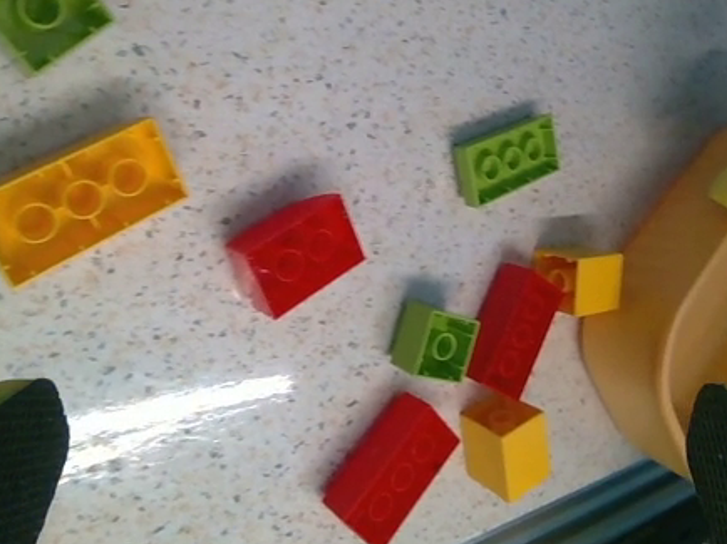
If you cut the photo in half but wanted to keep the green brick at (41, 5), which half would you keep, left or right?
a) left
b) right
a
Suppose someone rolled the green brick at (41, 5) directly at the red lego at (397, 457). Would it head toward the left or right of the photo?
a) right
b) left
a
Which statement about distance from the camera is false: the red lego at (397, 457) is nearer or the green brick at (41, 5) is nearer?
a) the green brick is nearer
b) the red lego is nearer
b
